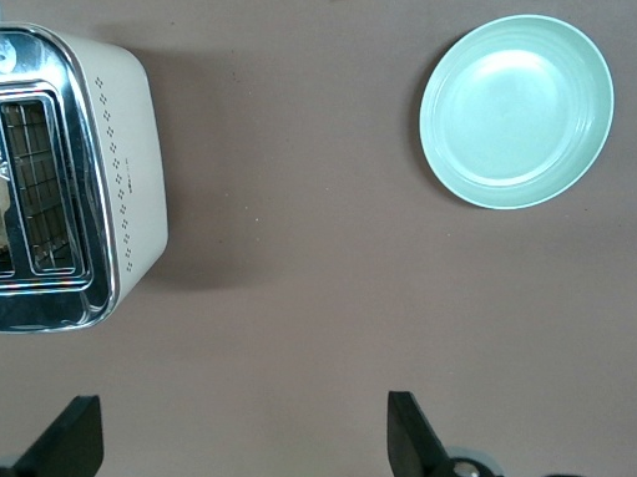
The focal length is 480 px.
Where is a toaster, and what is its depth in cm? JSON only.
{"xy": [114, 167], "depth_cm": 40.2}
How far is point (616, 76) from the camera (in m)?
0.509
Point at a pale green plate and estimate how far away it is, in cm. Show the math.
Location: (516, 111)
Opposite edges: (419, 112), (613, 112)
Size in the image = 613 − 419 = 194 px
Actual size ≈ 20.3 cm
Distance = focal length × actual size / size in the image = 480 × 20.3 / 194 = 50.2 cm
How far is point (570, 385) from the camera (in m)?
0.606
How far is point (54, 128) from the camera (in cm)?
36.5
